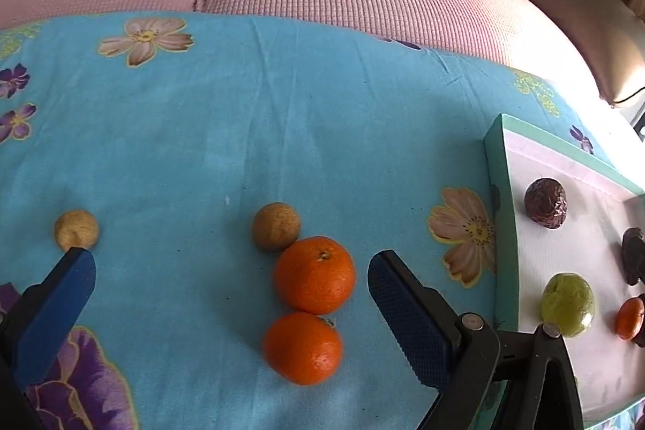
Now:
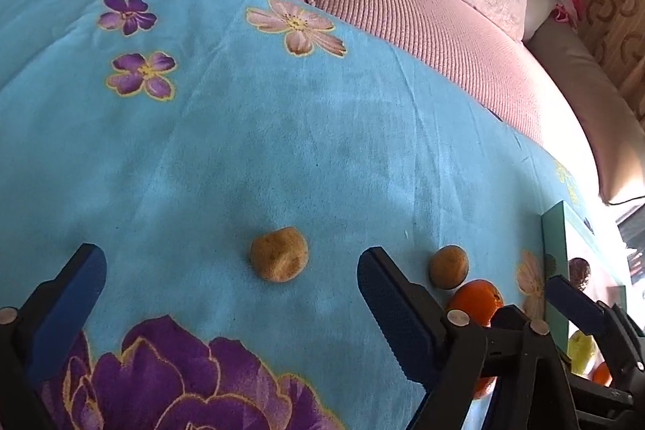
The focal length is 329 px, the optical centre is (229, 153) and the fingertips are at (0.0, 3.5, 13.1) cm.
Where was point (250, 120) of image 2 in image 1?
[78, 135]
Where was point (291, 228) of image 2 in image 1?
[76, 211]
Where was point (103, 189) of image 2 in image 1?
out of view
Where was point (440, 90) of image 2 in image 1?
[311, 42]
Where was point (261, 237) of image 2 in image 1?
[57, 220]
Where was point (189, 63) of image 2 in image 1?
[45, 105]
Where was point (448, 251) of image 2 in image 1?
[262, 211]
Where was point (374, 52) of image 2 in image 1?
[227, 32]
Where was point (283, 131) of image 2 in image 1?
[102, 137]
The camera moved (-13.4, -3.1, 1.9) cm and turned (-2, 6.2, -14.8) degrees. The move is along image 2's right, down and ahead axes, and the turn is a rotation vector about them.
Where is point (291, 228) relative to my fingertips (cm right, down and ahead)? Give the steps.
Match in image 1: (76, 211)
Lens distortion: too large to triangulate
Estimated depth: about 13.7 cm
Right of the camera = (x - centre x) * depth / focal length = (291 - 229) * 13.7 / 329 = 2.6 cm
Down from the camera = (y - centre y) * depth / focal length = (228 - 153) * 13.7 / 329 = 3.1 cm
From the fingertips = (right, down, depth) - fingertips = (2.6, 3.1, 13.7) - (0.0, 3.5, 13.1) = (2.6, -0.4, 0.6) cm
Between the fingers? maybe
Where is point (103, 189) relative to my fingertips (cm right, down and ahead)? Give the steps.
Match in image 1: out of view, so can't triangulate
Estimated depth: about 14.0 cm
Right of the camera: about -5.7 cm
Down from the camera: about 1.6 cm
From the fingertips = (right, down, depth) - fingertips = (-5.7, 1.6, 14.0) - (0.0, 3.5, 13.1) = (-5.7, -1.9, 0.9) cm
Between the fingers? no
